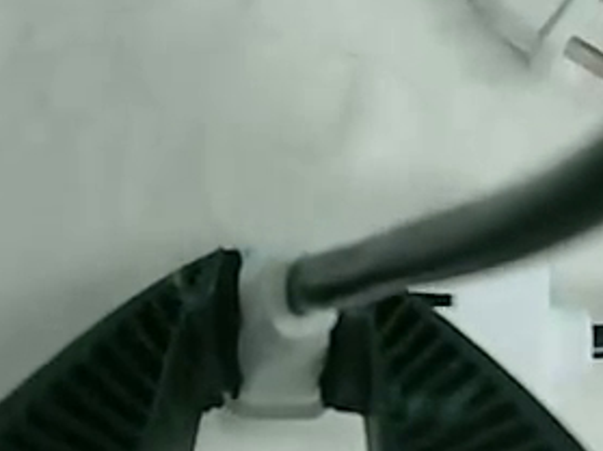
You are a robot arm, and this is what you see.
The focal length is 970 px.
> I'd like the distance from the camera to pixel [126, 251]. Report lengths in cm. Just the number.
16.2
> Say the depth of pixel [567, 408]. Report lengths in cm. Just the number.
15.9
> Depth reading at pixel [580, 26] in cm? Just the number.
16.0
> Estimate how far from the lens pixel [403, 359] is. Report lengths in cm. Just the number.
11.3
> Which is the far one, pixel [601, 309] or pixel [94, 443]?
pixel [601, 309]
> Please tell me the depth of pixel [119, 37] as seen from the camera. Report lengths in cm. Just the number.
16.6
